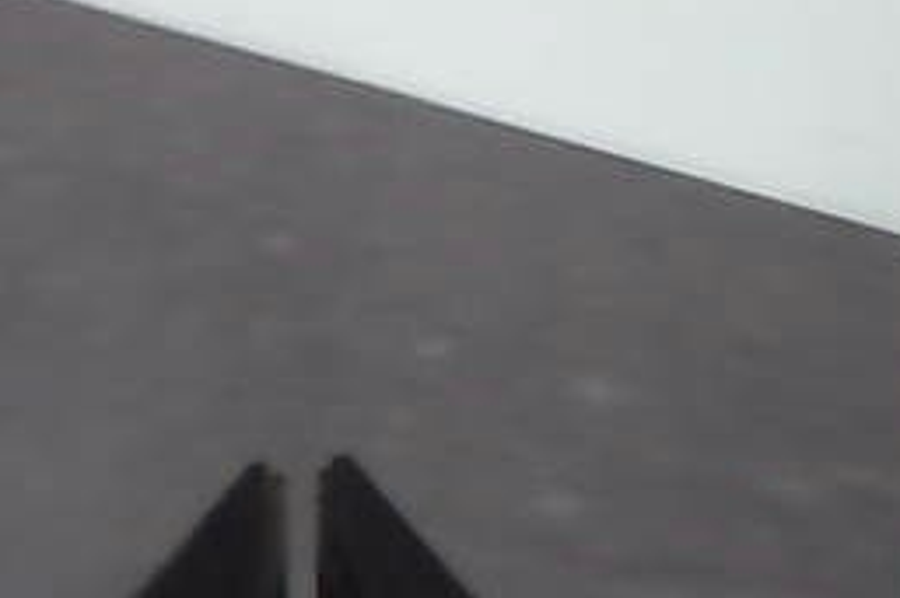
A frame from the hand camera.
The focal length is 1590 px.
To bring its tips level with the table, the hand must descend 0.26 m.
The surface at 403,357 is 0.00 m above the table.
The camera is 0.35 m above the table.
